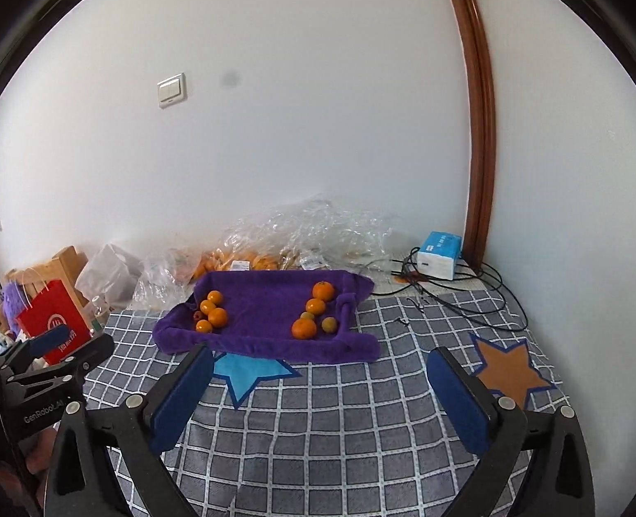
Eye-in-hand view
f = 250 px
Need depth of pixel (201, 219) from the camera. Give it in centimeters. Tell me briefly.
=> Pixel (201, 219) has a depth from the camera of 66.5 centimeters.
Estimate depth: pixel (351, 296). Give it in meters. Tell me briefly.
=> From the viewpoint of this photo, pixel (351, 296) is 0.429 meters away.
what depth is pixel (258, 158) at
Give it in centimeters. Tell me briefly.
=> Pixel (258, 158) appears at a camera distance of 59.3 centimeters.
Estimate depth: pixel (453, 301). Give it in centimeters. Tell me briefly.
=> The depth of pixel (453, 301) is 45.6 centimeters.
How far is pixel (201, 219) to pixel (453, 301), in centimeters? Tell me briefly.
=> Pixel (201, 219) and pixel (453, 301) are 67.0 centimeters apart.
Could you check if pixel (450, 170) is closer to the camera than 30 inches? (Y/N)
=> Y
